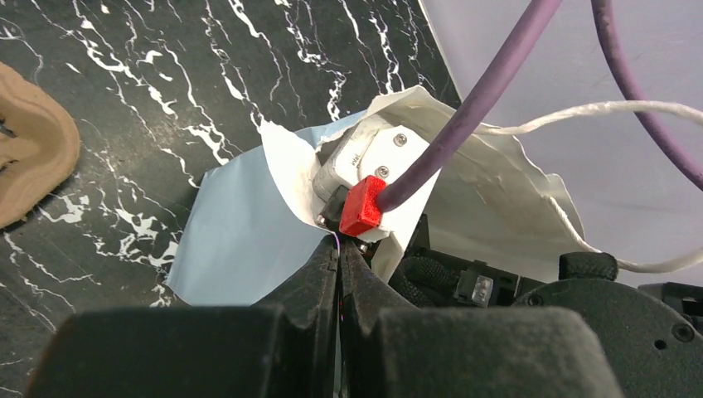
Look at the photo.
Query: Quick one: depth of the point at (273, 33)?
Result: 39.8 centimetres or so.
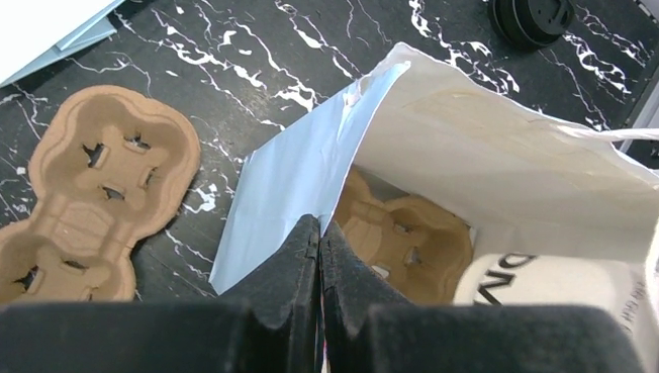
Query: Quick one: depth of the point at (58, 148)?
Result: 30.9 centimetres or so.
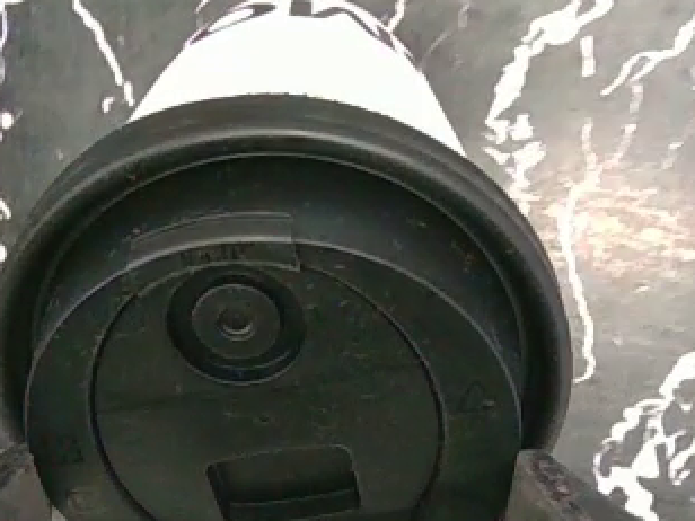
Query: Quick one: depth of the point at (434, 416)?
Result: 13.7 centimetres or so.
